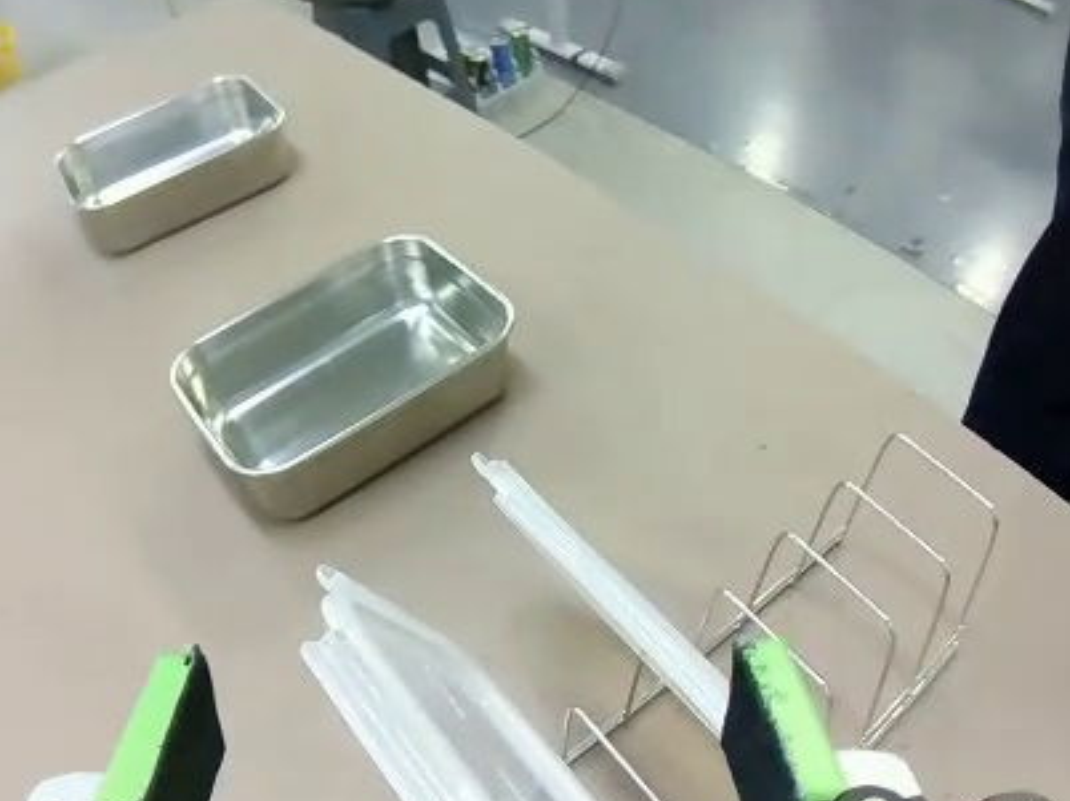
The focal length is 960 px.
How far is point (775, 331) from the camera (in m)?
0.570
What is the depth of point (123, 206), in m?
0.726
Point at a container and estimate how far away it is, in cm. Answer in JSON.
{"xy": [342, 373], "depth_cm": 61.0}
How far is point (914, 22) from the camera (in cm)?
257.4
